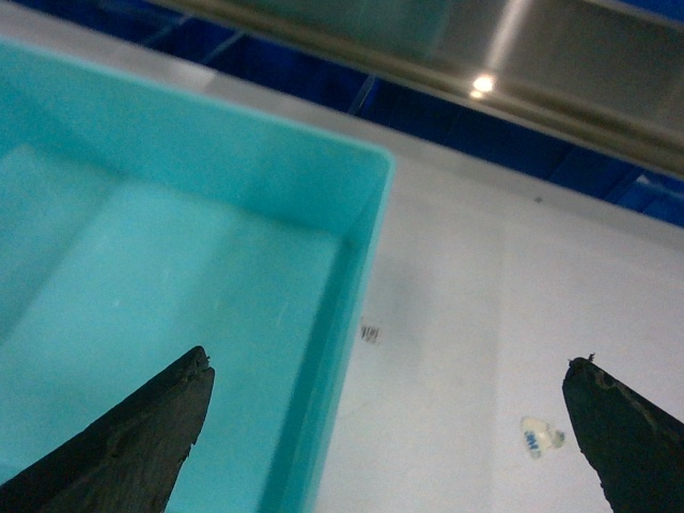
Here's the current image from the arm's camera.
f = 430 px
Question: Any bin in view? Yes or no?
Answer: Yes

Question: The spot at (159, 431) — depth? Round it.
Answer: 8 cm

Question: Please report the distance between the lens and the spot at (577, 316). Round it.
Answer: 37 cm

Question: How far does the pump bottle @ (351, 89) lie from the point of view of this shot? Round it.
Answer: Not in the image

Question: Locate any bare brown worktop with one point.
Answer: Not found

